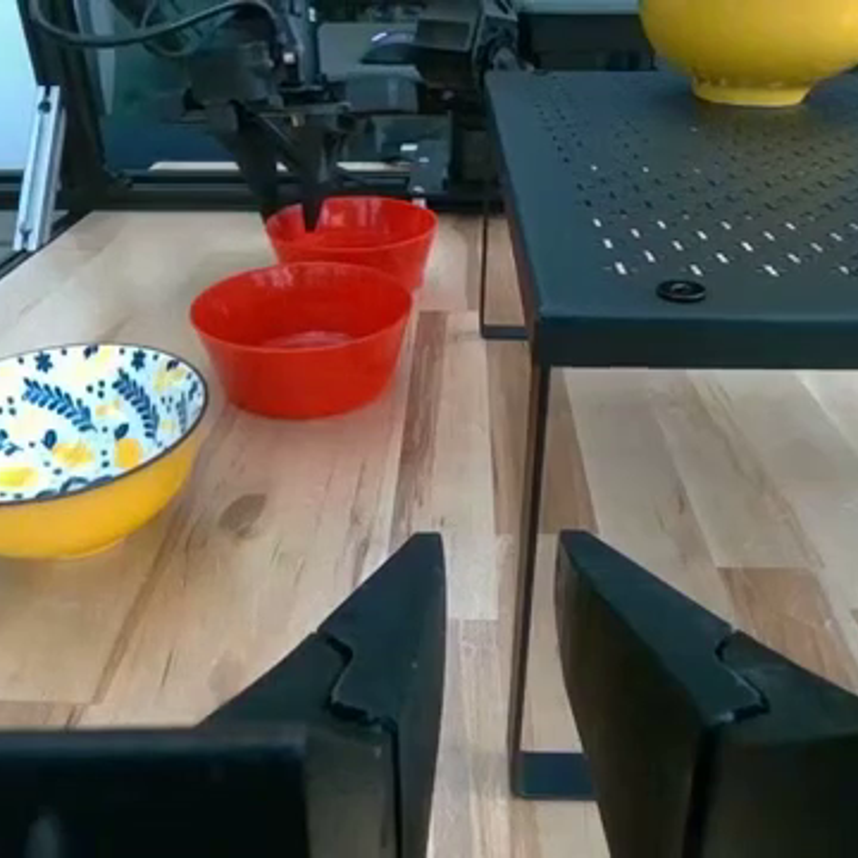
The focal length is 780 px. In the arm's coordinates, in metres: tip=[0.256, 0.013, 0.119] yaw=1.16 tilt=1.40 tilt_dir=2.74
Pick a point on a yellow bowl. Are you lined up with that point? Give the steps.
Yellow bowl: at (756, 48)
Where the gripper would land if lowered straight down: below the image
Offset right in the image ~ 0.122 m
Offset up in the image ~ 0.264 m
Image right, in the arm's axes = (cos(yaw), sin(yaw)) = (cos(1.16), sin(1.16)) = (0.399, 0.917)
Image up, in the arm's axes = (-sin(yaw), cos(yaw)) = (-0.917, 0.399)
Move = offset right * image right + offset up * image up = 0.122 * (0.399, 0.917) + 0.264 * (-0.917, 0.399) = (-0.193, 0.217) m
New position = tip + move = (0.256, 0.013) + (-0.193, 0.217) = (0.063, 0.230) m
Length of the move = sqrt((-0.193)**2 + 0.217**2) = 0.290 m
Lined up (within 0.02 m)? 0.290 >= 0.02, so no
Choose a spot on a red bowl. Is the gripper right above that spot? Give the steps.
Red bowl: at (301, 322)
Where the gripper would land if lowered straight down: below the image
Offset right in the image ~ -0.092 m
Offset up in the image ~ 0.352 m
Image right, in the arm's axes = (cos(yaw), sin(yaw)) = (cos(1.16), sin(1.16)) = (0.399, 0.917)
Image up, in the arm's axes = (-sin(yaw), cos(yaw)) = (-0.917, 0.399)
Move = offset right * image right + offset up * image up = -0.092 * (0.399, 0.917) + 0.352 * (-0.917, 0.399) = (-0.359, 0.056) m
New position = tip + move = (0.256, 0.013) + (-0.359, 0.056) = (-0.103, 0.069) m
Length of the move = sqrt((-0.359)**2 + 0.056**2) = 0.363 m
Lined up (within 0.02 m)? 0.363 >= 0.02, so no
